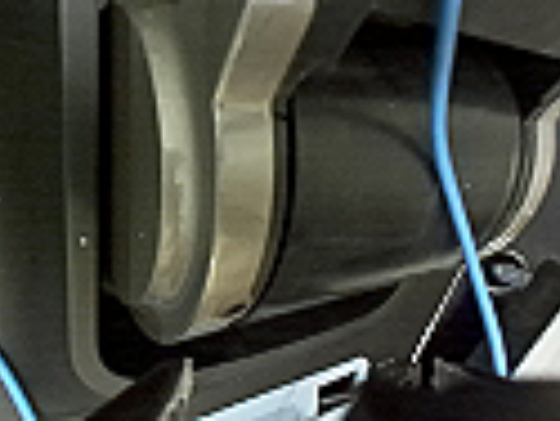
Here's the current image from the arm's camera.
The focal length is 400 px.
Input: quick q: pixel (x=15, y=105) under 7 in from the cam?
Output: Yes
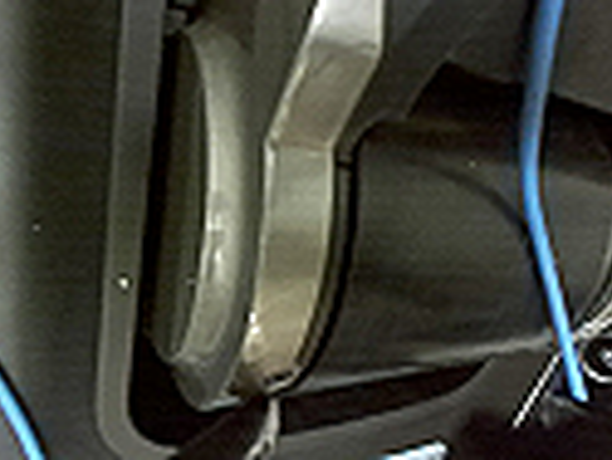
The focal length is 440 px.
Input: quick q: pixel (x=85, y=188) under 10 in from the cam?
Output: Yes
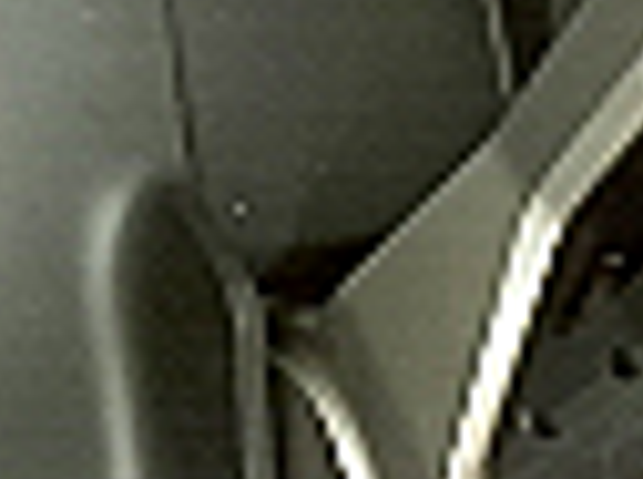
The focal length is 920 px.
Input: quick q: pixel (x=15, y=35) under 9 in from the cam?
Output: No
